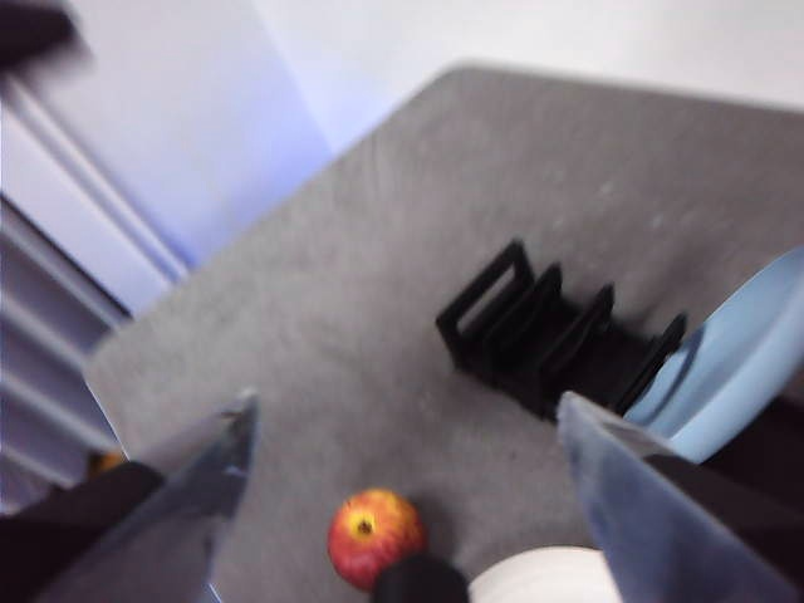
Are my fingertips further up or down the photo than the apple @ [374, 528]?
The fingertips are further up in the photo.
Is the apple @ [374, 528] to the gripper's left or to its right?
Hmm, left.
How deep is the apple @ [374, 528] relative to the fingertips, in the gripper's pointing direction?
The apple @ [374, 528] is 21 centimetres ahead.
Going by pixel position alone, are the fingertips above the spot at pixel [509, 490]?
Yes.
